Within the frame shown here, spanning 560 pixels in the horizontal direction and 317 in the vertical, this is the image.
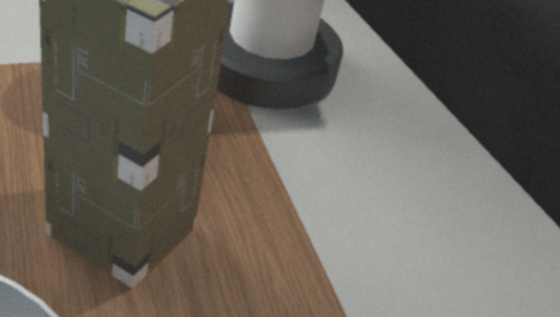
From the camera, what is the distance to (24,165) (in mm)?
572

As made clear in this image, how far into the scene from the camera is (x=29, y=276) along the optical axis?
496 mm

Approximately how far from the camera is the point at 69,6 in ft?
1.32

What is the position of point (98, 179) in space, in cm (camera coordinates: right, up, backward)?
(-10.7, -1.2, -46.3)

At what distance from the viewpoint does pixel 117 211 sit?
0.47 m

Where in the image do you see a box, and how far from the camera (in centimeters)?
(128, 92), 41.1 centimeters

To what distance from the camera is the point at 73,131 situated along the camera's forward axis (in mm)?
452

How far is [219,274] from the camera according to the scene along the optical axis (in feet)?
1.73

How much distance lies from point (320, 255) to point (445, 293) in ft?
0.28

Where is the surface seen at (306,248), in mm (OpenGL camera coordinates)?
(19, -63, -561)

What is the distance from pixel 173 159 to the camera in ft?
1.54

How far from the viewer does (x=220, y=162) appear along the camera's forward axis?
0.61m
